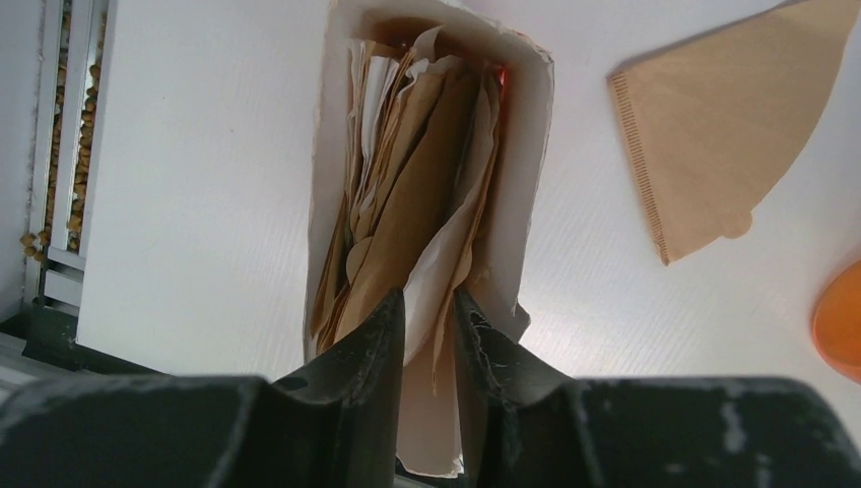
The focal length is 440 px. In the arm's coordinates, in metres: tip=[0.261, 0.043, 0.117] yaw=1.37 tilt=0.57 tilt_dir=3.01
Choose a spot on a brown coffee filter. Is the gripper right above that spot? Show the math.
Brown coffee filter: pixel (722, 101)
Where the gripper would land: (437, 217)
Gap right in the picture ≈ 0.149 m
Gap up in the picture ≈ 0.064 m
Picture right, in the arm's axes = (cos(yaw), sin(yaw)) = (cos(1.37), sin(1.37)) = (0.199, 0.980)
Picture up, in the arm's axes = (-sin(yaw), cos(yaw)) = (-0.980, 0.199)
Move = gap right × picture right + gap up × picture up = 0.149 × (0.199, 0.980) + 0.064 × (-0.980, 0.199) = (-0.033, 0.159) m
Goal = tip + move = (0.261, 0.043) + (-0.033, 0.159) = (0.228, 0.202) m
Distance to move = √((-0.033)² + 0.159²) = 0.162 m
Lined up (within 0.02 m)? 0.162 ≥ 0.02, so no
